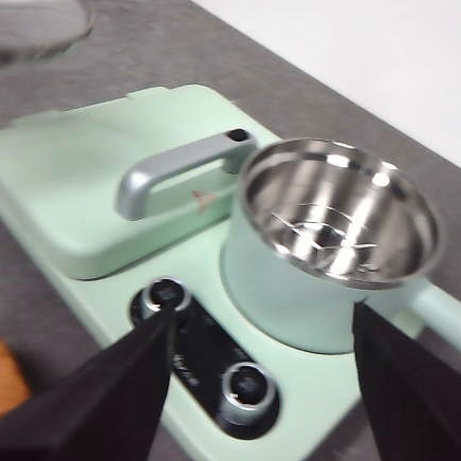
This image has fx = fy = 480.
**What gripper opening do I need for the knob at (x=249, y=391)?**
Around 33 mm.

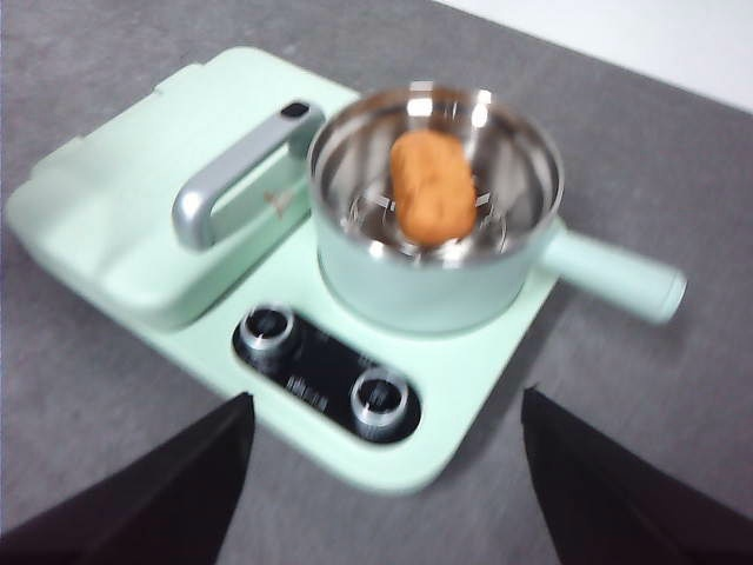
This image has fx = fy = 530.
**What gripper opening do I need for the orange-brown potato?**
Around 52 mm.

